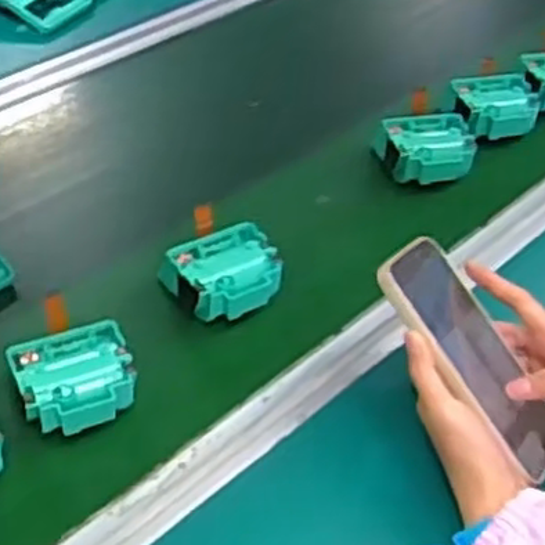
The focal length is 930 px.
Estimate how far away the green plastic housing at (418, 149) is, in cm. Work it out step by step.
Edges: (372, 147), (477, 147)
Physical size ≈ 9.6 cm
Size in pixels = 477 - 372 = 105 px
Distance from the camera = focal length * physical size / size in pixels = 930 * 9.6 / 105 = 85.0 cm
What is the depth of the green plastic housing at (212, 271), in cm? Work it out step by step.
Edges: (165, 289), (277, 249)
Physical size ≈ 8.9 cm
Size in pixels = sqrt((277 - 165)^2 + (289 - 249)^2) = 119 px
Distance from the camera = focal length * physical size / size in pixels = 930 * 8.9 / 119 = 69.6 cm
